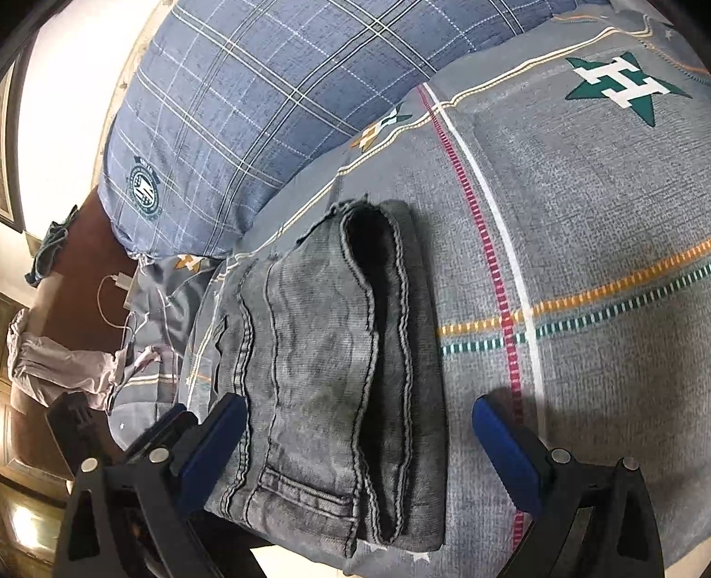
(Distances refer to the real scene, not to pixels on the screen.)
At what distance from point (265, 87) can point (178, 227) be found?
1.220ft

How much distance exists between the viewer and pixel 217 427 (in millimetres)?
76

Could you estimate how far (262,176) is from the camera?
44.8 cm

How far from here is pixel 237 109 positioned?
0.345 meters

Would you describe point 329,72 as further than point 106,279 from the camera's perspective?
No

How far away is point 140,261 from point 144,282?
8.8 cm

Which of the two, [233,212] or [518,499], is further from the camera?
[233,212]

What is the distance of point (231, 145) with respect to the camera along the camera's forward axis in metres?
0.393

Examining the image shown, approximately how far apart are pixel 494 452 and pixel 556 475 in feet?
0.094

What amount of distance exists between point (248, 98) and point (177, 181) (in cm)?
22.8

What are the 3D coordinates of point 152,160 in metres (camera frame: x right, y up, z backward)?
(-0.387, 0.259, -0.409)

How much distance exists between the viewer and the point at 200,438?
6.8 centimetres

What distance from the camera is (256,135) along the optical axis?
38.2cm

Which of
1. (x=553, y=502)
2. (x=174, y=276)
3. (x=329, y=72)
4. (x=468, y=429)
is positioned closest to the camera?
(x=553, y=502)

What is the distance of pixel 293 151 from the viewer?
1.339 ft

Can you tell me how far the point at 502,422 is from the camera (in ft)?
0.255

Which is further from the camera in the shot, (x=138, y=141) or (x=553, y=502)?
(x=138, y=141)

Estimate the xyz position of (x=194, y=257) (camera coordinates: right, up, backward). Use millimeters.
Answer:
(-374, 79, -595)

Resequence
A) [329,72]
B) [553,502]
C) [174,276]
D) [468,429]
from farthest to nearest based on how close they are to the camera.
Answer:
1. [174,276]
2. [329,72]
3. [468,429]
4. [553,502]

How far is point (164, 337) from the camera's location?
49.0cm

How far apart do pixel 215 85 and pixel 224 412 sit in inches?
17.56

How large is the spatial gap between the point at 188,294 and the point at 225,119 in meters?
0.371

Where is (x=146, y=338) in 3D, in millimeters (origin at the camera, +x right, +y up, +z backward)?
(-439, -94, -479)
